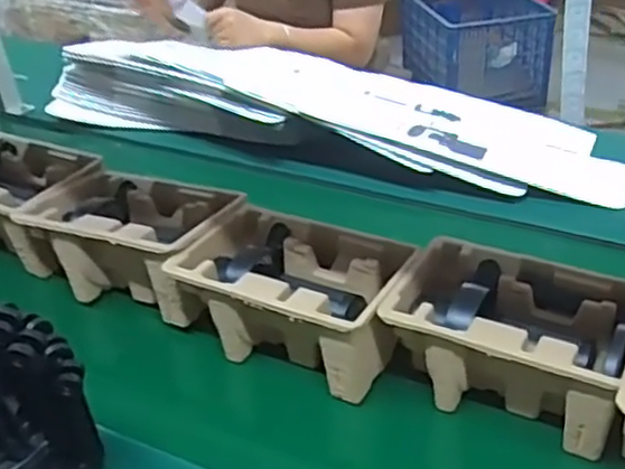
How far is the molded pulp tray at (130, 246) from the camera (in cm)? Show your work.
Endpoints: (14, 217), (245, 195)
Physical size ≈ 27.1 cm
Size in the image = sqrt((245 - 14)^2 + (217 - 195)^2) = 232 px
Focal length ≈ 720 px
Distance from the camera = focal length * physical size / size in the image = 720 * 27.1 / 232 = 84.1 cm
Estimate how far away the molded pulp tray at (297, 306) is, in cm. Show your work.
Endpoints: (167, 273), (391, 328)
Physical size ≈ 23.9 cm
Size in the image = sqrt((391 - 167)^2 + (328 - 273)^2) = 231 px
Distance from the camera = focal length * physical size / size in the image = 720 * 23.9 / 231 = 74.5 cm
